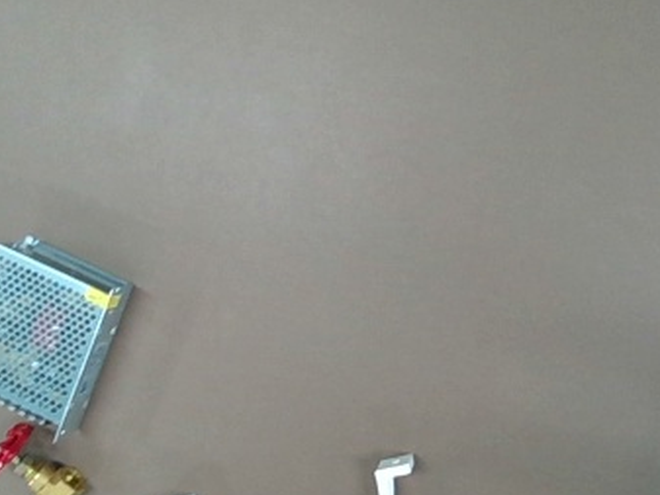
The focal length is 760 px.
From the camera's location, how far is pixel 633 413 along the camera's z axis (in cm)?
53.6

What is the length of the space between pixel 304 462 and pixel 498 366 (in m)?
0.16

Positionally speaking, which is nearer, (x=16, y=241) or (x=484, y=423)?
(x=484, y=423)

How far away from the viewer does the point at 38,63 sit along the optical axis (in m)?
0.60

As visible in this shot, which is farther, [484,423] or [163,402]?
[163,402]

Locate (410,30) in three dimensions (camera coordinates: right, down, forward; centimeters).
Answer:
(5.8, -15.5, 55.2)

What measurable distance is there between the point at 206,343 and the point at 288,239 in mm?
104

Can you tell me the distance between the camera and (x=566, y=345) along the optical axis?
1.777 feet

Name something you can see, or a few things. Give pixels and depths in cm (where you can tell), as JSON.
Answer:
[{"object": "metal mesh box", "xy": [42, 333]}, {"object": "small brass fitting", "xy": [53, 482], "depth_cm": 58.7}]

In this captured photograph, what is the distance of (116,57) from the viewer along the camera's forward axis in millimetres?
587

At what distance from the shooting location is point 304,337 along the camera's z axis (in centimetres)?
57.2

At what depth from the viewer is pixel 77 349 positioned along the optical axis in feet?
1.85

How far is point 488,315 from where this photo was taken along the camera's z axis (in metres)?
0.55

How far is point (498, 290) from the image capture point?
1.799ft

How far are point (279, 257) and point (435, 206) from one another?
12.2 centimetres

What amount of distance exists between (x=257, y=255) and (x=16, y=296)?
0.606ft

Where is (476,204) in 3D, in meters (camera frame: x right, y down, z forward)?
(0.106, -0.030, 0.548)
